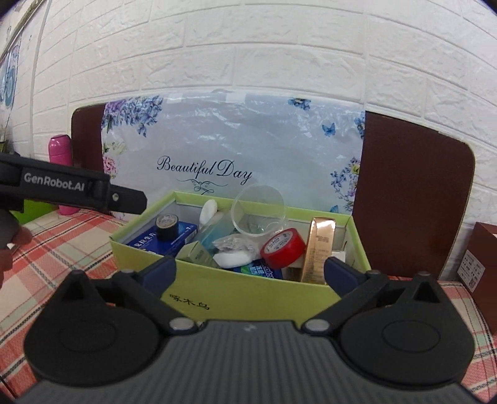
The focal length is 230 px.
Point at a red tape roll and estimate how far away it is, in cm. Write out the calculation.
Position in the image: (282, 247)
Edge pixels: (265, 263), (300, 235)
Span in the image = √((300 - 265)² + (263 - 235)²) = 45 px
Real span ≈ 4.5 cm
Distance from the camera = focal length · real span / span in the image = 230 · 4.5 / 45 = 23.0 cm
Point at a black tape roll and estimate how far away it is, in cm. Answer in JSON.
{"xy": [167, 224], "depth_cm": 27.3}
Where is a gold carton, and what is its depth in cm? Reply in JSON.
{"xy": [320, 249], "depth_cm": 20.3}
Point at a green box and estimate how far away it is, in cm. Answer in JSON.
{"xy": [248, 295], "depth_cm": 19.7}
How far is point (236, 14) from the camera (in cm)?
28.5
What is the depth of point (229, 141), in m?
0.33
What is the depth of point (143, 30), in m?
0.33
